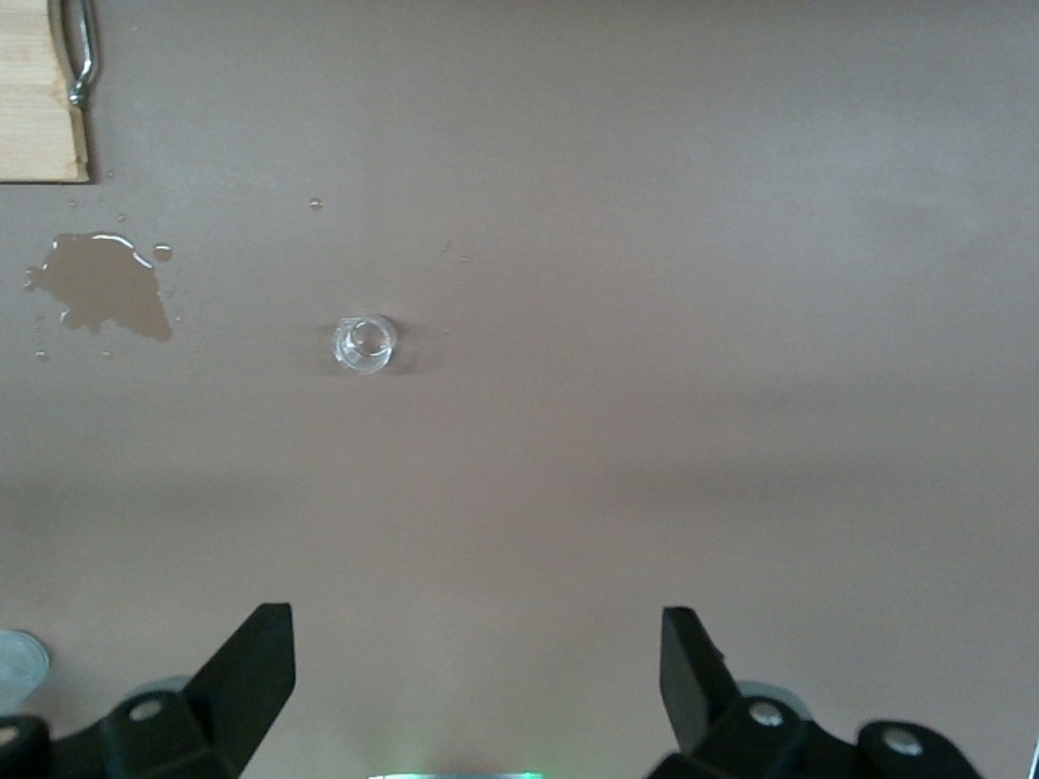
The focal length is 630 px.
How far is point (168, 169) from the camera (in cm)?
55.4
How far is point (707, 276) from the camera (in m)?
0.594
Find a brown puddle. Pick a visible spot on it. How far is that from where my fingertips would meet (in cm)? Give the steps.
Where the fingertips would meet: pixel (482, 621), depth ≈ 16.4 cm
Brown puddle: pixel (106, 283), depth ≈ 57.4 cm
Ahead = object depth − fingertip depth = 57.4 − 16.4 = 41.0 cm
Right of the fingertips ≈ -37.4 cm
Down from the fingertips ≈ -16.0 cm
Straight-line distance = √(ahead² + right² + down²) = √(41.0² + (-37.4)² + (-16.0)²) = 57.8 cm
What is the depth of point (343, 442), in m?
0.616
